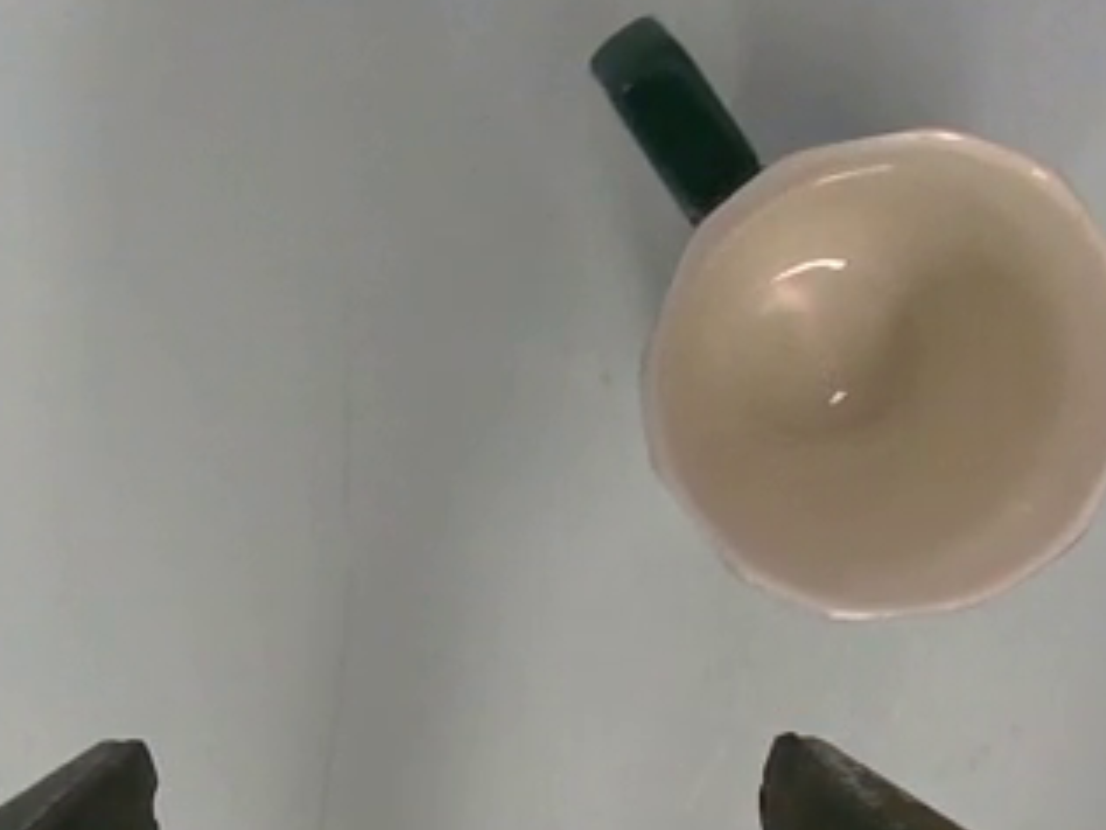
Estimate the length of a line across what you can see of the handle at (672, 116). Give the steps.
Real size ≈ 1.5 cm
Endpoints: (638, 139), (711, 91)
Size in the image = √((711 − 638)² + (139 − 91)²) = 87 px
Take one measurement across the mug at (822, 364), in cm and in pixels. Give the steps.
Real size ≈ 7.8 cm
Endpoints: (745, 576), (906, 136)
Size in the image = √((906 − 745)² + (576 − 136)²) = 469 px
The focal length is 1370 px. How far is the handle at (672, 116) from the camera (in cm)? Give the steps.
Depth = focal length × real size ÷ size in the image = 1370 × 1.5 ÷ 87 = 23.6 cm
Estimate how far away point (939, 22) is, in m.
0.318
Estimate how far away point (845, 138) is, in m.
0.326
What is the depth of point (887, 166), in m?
0.228
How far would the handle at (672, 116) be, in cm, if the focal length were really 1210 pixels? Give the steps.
Depth = focal length × real size ÷ size in the image = 1210 × 1.5 ÷ 87 = 20.9 cm
